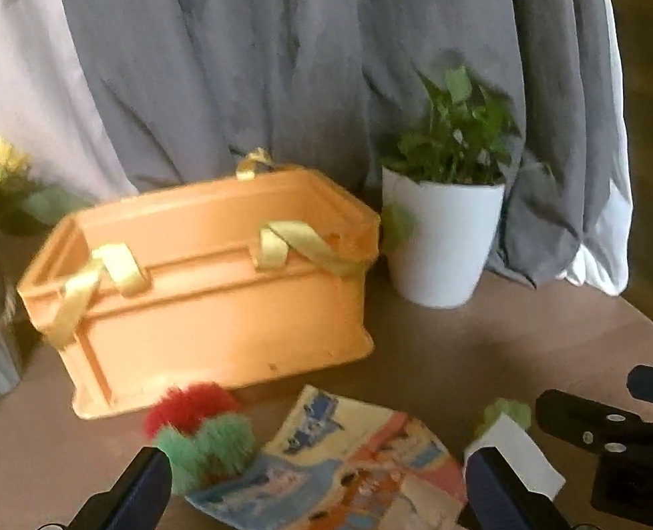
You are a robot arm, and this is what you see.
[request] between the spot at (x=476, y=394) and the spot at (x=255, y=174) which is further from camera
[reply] The spot at (x=255, y=174).
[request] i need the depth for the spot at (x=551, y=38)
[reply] Approximately 378 mm.
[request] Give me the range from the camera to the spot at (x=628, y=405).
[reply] Approximately 322 mm.
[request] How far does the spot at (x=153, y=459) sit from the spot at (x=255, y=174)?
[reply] Approximately 399 mm.
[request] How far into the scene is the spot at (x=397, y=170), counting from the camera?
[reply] Approximately 405 mm.
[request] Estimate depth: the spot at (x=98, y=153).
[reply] Approximately 456 mm.
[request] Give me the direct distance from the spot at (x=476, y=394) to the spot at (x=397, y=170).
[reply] Approximately 230 mm.
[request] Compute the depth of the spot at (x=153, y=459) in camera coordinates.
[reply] Approximately 93 mm.
